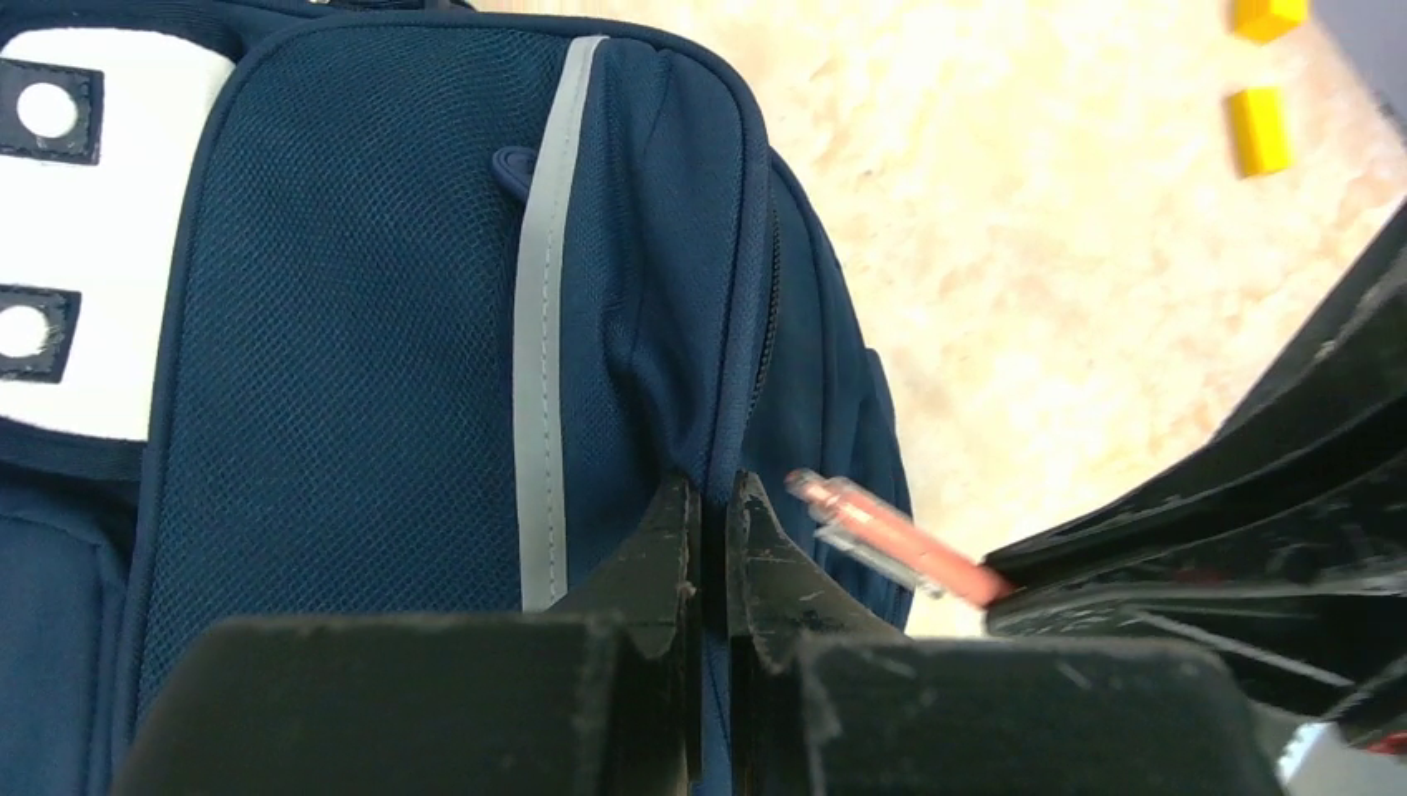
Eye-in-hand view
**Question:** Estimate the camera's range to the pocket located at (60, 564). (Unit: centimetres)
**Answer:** 15.1

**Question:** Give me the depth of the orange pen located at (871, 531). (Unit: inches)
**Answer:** 7.1

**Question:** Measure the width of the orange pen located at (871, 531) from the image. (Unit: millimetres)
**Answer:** 16

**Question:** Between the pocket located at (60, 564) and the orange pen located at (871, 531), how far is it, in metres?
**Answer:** 0.182

